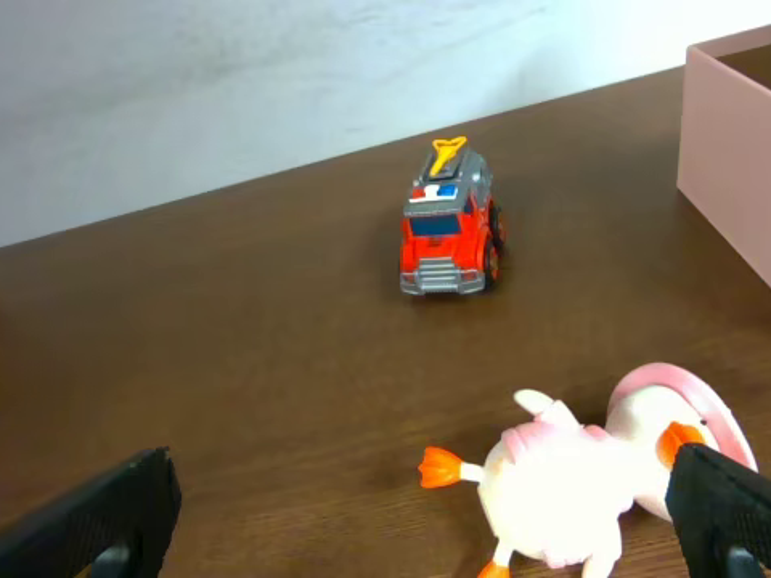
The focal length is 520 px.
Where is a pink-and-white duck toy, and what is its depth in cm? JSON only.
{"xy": [566, 472], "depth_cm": 19.2}
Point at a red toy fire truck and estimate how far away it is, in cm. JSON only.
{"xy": [452, 246], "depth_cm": 32.6}
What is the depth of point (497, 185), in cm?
45.9
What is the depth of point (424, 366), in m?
0.313
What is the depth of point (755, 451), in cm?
22.6
